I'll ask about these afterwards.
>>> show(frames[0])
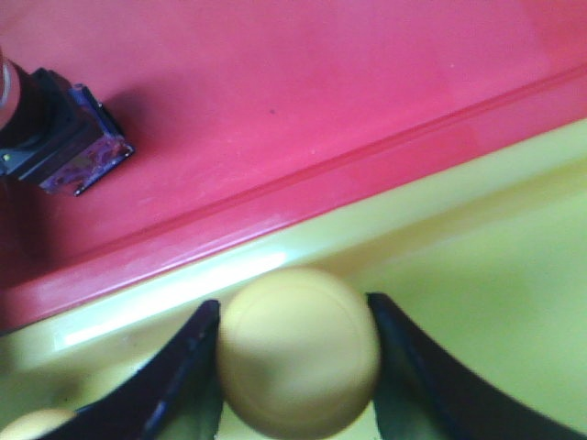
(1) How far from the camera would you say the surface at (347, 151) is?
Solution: ~7.4 inches
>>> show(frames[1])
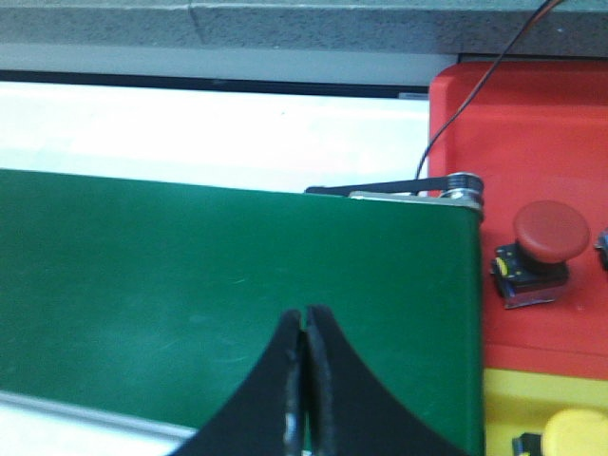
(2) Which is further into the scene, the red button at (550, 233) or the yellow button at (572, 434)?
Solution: the red button
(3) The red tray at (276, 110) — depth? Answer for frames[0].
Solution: ~7.7 inches
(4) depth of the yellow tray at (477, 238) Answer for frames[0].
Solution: ~6.9 inches
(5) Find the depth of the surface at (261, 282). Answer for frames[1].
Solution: ~10.5 inches
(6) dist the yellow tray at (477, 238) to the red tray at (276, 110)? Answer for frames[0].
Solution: ~3.8 inches
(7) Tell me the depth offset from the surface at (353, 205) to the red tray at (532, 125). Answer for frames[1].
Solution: ~4.1 inches
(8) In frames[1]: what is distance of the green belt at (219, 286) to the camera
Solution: ~10.5 inches
